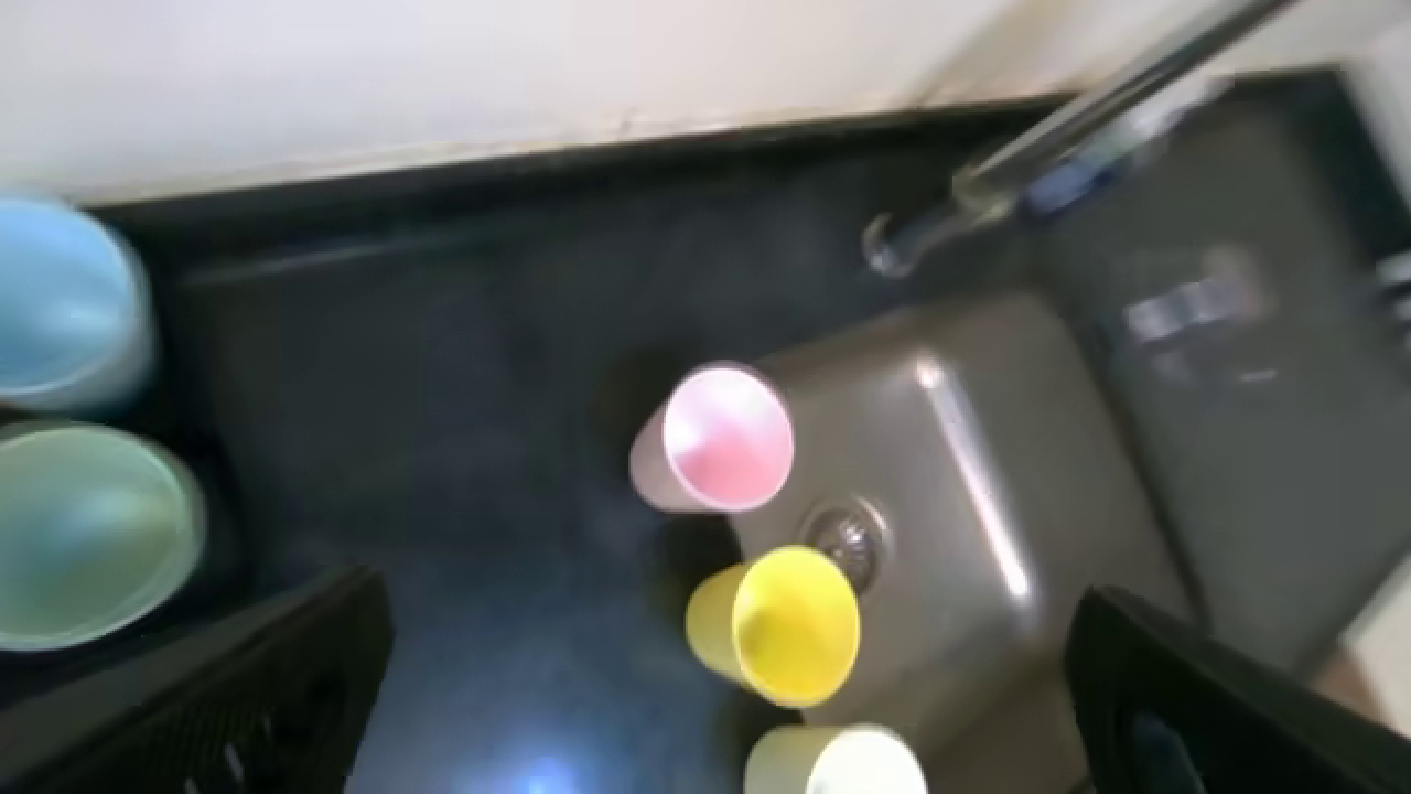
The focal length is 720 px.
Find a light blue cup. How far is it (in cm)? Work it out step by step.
Location: (62, 298)
Opposite edges: (77, 210), (77, 404)
Apparent span = 404 - 210 = 194 px
Actual span: about 7.3 cm
Distance from the camera = focal length * actual span / apparent span = 720 * 7.3 / 194 = 27.1 cm
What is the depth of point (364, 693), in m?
0.09
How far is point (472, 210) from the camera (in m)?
0.41
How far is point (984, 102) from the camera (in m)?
0.59
